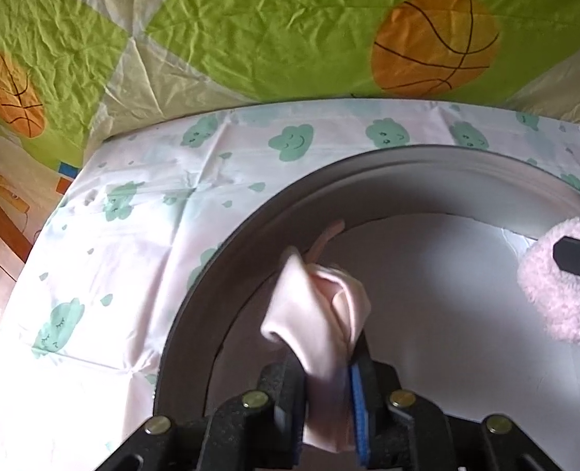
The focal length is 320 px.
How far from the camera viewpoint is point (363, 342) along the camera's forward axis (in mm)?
104

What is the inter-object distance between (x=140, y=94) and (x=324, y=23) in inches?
8.74

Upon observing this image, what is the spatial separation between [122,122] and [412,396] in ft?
1.409

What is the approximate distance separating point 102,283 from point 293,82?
0.274 meters

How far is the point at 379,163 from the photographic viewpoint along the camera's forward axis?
172mm

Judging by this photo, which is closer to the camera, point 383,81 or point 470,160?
point 470,160

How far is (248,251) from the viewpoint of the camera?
0.493 feet

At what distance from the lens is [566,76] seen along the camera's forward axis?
254mm

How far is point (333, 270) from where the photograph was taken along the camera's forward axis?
0.120 meters

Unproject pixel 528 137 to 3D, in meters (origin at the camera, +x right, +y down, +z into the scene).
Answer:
(0.276, -0.124, 0.282)

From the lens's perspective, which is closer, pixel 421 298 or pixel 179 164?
pixel 421 298

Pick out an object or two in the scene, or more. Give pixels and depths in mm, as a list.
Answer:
- round grey metal basin (231,247): 140 mm

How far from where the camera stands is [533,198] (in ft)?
0.523

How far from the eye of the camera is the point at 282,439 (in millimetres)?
67

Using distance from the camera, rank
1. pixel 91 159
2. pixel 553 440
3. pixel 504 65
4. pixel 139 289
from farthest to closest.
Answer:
pixel 91 159
pixel 504 65
pixel 139 289
pixel 553 440

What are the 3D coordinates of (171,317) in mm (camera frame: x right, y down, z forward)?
(-79, 52, 193)

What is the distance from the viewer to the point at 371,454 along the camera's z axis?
0.060m

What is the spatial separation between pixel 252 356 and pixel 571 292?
0.170 meters
